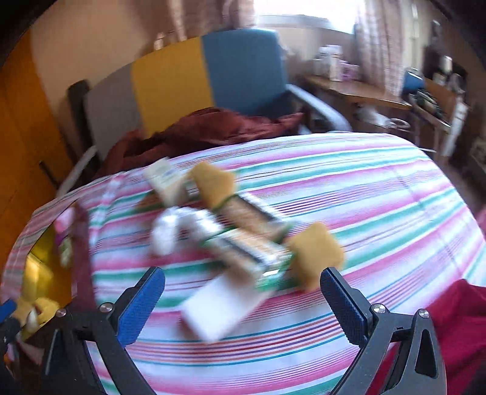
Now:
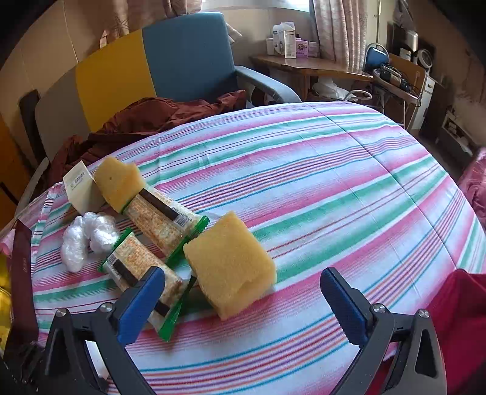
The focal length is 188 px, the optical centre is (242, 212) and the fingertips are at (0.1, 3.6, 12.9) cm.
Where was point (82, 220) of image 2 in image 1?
[176, 211]
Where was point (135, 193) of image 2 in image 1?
[230, 195]
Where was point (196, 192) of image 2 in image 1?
[279, 202]
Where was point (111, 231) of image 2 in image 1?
[213, 223]
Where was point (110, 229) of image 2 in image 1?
[212, 221]
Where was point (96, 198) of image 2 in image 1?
[185, 194]
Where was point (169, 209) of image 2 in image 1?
[264, 212]
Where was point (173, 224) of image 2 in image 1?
[269, 224]
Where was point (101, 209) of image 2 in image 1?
[187, 204]
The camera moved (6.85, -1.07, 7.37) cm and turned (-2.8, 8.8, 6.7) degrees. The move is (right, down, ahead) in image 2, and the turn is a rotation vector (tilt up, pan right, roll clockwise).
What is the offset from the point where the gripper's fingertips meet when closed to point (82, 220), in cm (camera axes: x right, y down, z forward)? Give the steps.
Same point in image 1: (176, 211)
Lens distortion: too large to triangulate
Depth ≈ 17.3 cm
Right of the camera ≈ -20.2 cm
Down from the camera ≈ 1.0 cm
From the fingertips = (right, down, depth) − fingertips = (-20.2, 1.0, 17.3) − (0.1, 3.6, 12.9) = (-20.3, -2.6, 4.4) cm
Would closing now pinch that exact spot? no
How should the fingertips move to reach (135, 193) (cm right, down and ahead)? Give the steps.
Same point in image 1: (230, 195)
Lens distortion: too large to triangulate
Depth ≈ 20.9 cm
Right of the camera ≈ -13.5 cm
Down from the camera ≈ -2.5 cm
From the fingertips = (right, down, depth) − fingertips = (-13.5, -2.5, 20.9) − (0.1, 3.6, 12.9) = (-13.6, -6.1, 8.0) cm
Would closing now pinch that exact spot? no
